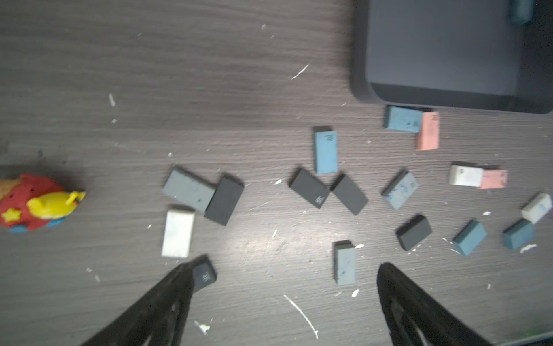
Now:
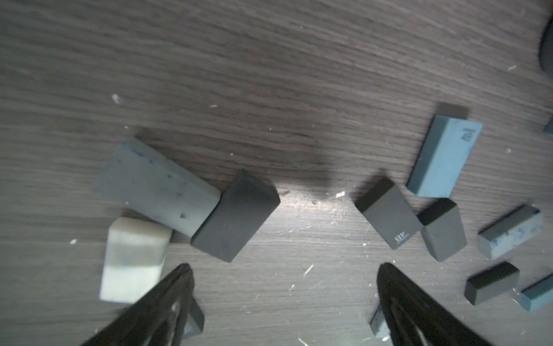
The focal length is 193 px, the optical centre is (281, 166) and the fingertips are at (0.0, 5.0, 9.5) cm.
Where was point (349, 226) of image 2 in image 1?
[290, 200]
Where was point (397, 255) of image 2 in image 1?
[330, 217]
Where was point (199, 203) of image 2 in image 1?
[206, 193]
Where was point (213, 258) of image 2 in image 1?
[216, 224]
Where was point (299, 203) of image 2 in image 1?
[257, 190]
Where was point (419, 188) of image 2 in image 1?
[317, 170]
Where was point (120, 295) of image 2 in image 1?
[171, 253]
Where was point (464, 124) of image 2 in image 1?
[325, 133]
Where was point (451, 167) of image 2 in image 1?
[330, 156]
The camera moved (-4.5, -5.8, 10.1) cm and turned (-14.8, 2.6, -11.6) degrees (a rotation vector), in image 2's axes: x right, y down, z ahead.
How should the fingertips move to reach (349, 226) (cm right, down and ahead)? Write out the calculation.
In image 1: (290, 200)
Lens distortion: small
With the camera's turn undone = (290, 200) rotated by (14.8, -2.6, 11.6) degrees = (279, 150)
Parallax in y = 150 - 226 = -76 px
Pixels from centre = 150 - 166 = -16 px
Depth = (focal length * move down - pixels from centre * move ahead) / parallax = (193 * (-5.8) - (-16) * 10.1) / (-76) = (-1119.4 - (-161.6)) / (-76) = -957.8 / (-76) = 12.6 cm
Right of the camera ≈ 4.5 cm
Down from the camera ≈ 3.6 cm
From the fingertips = (right, down, depth) - fingertips = (4.5, 3.6, 12.6) - (0.0, 5.0, 9.5) = (4.5, -1.4, 3.1) cm
Between the fingers? no
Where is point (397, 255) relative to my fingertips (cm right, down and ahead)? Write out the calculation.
In image 1: (330, 217)
Lens distortion: small
With the camera's turn undone = (330, 217) rotated by (14.8, -2.6, 11.6) degrees = (313, 174)
Parallax in x = 313 - 397 = -84 px
Pixels from centre = 313 - 281 = 32 px
Depth = (focal length * move right - pixels from centre * move ahead) / parallax = (193 * (-4.5) - 32 * 10.1) / (-84) = (-868.5 - 323.2) / (-84) = -1191.7 / (-84) = 14.2 cm
Right of the camera ≈ 8.6 cm
Down from the camera ≈ 6.1 cm
From the fingertips = (right, down, depth) - fingertips = (8.6, 6.1, 14.2) - (0.0, 5.0, 9.5) = (8.6, 1.1, 4.7) cm
Between the fingers? no
